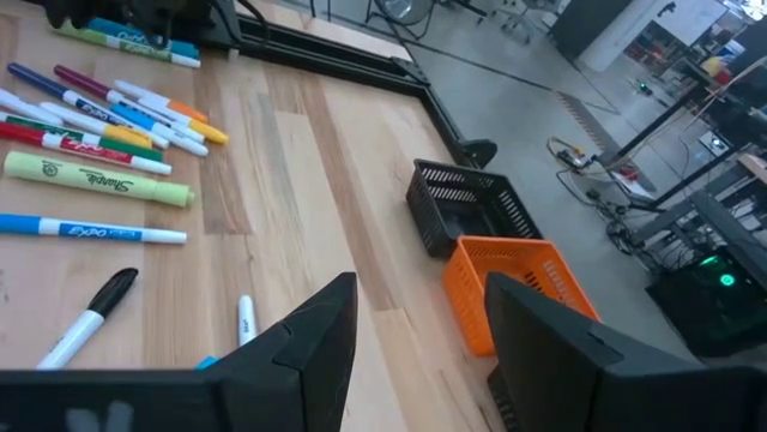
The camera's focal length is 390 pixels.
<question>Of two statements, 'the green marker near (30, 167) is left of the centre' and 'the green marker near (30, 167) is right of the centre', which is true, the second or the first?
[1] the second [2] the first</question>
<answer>2</answer>
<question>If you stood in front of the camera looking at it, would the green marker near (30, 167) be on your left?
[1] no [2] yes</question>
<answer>1</answer>
